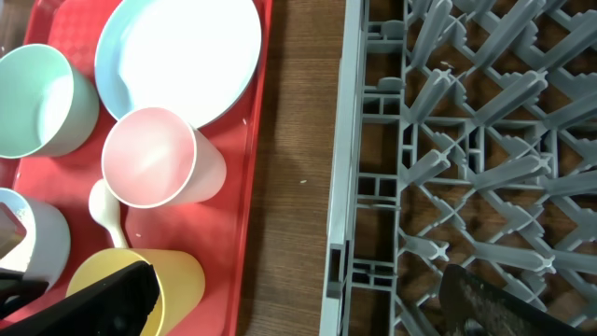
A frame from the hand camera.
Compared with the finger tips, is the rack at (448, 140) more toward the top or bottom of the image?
top
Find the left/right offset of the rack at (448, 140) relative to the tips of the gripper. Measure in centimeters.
11.8 cm right
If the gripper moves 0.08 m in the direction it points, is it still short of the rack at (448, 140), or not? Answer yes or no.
yes
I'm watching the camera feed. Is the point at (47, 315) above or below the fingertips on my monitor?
below
